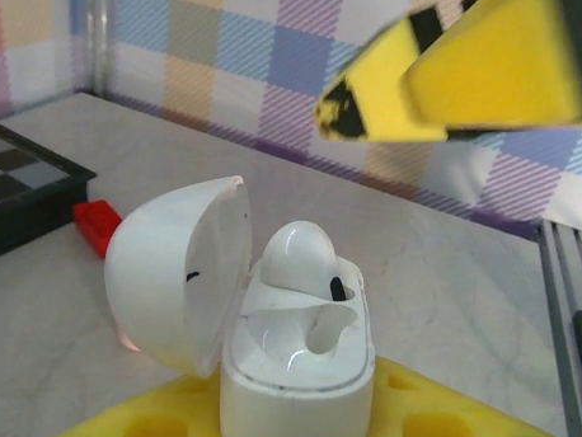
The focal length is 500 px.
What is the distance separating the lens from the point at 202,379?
77mm

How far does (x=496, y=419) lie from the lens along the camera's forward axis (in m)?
0.066

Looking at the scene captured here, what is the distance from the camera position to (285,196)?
62.0 cm

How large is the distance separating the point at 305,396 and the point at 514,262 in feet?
1.953

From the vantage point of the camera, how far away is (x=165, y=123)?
742 millimetres

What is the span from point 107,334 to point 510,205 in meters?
0.571

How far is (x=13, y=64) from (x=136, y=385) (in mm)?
542

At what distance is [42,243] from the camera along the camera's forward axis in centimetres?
46.2

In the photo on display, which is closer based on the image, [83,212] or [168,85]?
[83,212]

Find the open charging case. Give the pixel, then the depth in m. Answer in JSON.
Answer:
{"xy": [299, 370], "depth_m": 0.060}

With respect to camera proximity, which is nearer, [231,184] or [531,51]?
[231,184]

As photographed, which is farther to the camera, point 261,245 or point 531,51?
point 261,245

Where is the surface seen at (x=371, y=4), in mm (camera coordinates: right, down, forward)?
(108, -287, 657)

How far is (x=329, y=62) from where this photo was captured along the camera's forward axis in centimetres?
71.0

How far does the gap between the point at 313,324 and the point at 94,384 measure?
1.065 ft

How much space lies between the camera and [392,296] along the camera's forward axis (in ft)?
1.610

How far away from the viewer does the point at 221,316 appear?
74mm

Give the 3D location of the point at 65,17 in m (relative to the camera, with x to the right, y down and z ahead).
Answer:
(-0.342, -0.306, 0.744)
